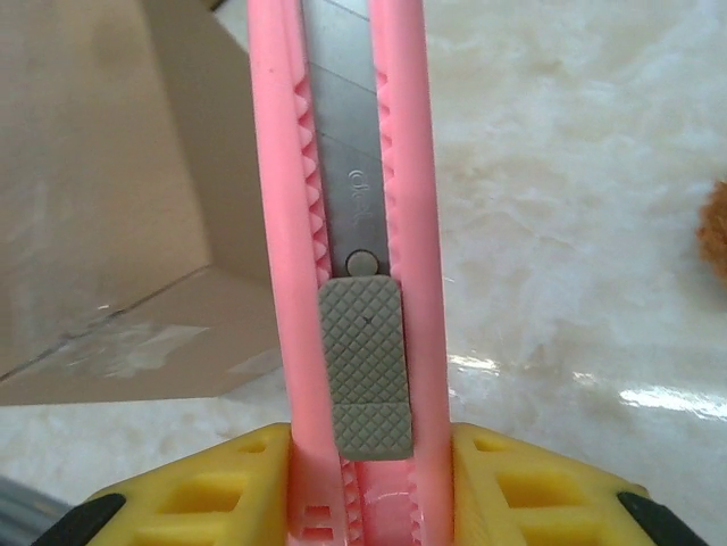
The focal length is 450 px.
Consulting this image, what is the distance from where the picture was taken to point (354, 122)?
6.7 cm

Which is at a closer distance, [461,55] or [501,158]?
[501,158]

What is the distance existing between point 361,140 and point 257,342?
0.192m

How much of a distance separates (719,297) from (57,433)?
490 mm

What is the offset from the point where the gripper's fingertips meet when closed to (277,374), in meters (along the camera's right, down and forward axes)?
(-0.061, 0.033, 0.222)

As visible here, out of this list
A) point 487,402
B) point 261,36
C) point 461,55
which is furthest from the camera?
point 461,55

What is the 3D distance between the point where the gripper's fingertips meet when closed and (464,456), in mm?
24

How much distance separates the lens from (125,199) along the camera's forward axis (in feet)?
0.544

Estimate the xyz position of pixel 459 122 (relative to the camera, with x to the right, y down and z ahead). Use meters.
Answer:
(0.065, -0.106, 0.304)

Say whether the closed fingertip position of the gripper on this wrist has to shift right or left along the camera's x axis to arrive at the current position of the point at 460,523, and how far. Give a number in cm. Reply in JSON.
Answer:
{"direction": "right", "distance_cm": 1.7}

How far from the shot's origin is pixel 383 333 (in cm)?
7.0

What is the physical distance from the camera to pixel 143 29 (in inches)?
7.27

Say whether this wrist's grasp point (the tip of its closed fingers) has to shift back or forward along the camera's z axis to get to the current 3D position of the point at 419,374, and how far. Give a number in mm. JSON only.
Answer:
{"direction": "back", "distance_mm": 21}

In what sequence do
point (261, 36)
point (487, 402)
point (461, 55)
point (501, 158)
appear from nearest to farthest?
point (261, 36)
point (487, 402)
point (501, 158)
point (461, 55)

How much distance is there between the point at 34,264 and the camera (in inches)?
6.95

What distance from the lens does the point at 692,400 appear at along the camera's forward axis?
8.89 inches

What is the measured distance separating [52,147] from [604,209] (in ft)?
0.928

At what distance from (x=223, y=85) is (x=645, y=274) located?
0.254 m

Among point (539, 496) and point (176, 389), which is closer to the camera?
point (539, 496)

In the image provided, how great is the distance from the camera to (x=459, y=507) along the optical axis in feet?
0.273

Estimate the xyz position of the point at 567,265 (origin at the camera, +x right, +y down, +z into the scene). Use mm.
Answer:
(119, -7, 261)

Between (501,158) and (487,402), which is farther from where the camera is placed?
(501,158)

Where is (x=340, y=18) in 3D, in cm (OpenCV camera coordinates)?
(-0.3, -3.7, 6.4)

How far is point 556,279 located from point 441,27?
0.662 ft

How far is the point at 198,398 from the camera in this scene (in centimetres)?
33.5

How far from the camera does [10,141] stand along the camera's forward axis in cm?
20.1
